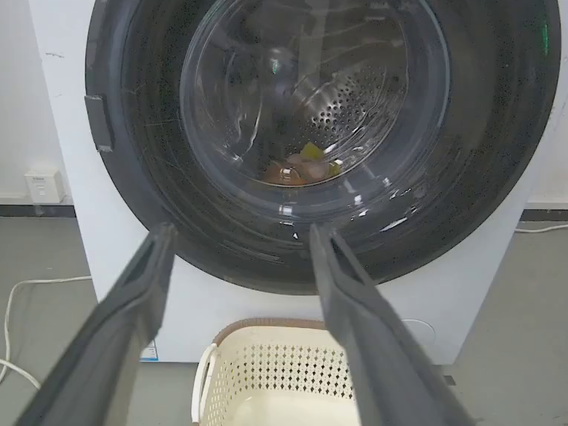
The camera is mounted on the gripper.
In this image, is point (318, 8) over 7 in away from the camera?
yes
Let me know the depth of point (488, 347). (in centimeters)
It's about 76.0 cm away.
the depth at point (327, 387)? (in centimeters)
Close to 62.0 cm.
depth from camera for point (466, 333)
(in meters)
Maybe 0.637 m.
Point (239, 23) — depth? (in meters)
0.398 m, roughly.
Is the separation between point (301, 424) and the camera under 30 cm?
no
